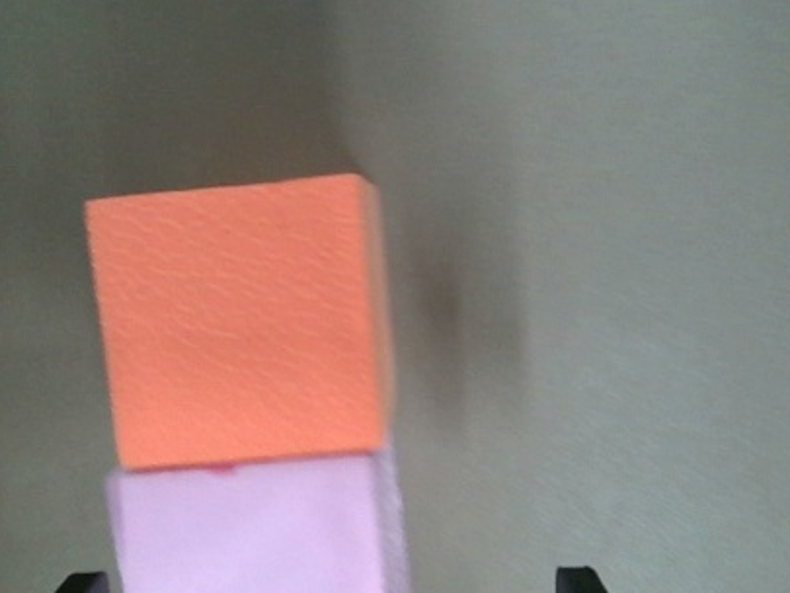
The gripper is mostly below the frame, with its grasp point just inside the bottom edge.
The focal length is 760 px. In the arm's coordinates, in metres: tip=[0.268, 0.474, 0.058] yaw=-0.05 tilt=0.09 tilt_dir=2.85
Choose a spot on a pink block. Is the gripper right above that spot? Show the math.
Pink block: pixel (256, 584)
Where the gripper would land: (337, 571)
Offset right in the image ≈ -0.019 m
Offset up in the image ≈ -0.003 m
Image right, in the arm's axes = (cos(yaw), sin(yaw)) = (cos(-0.05), sin(-0.05)) = (0.999, -0.050)
Image up, in the arm's axes = (-sin(yaw), cos(yaw)) = (0.050, 0.999)
Move = offset right × image right + offset up × image up = -0.019 × (0.999, -0.050) + (-0.003) × (0.050, 0.999) = (-0.019, -0.002) m
New position = tip + move = (0.268, 0.474) + (-0.019, -0.002) = (0.249, 0.472) m
Distance to move = √((-0.019)² + (-0.002)²) = 0.019 m
Lined up (within 0.02 m)? 0.019 < 0.02, so yes
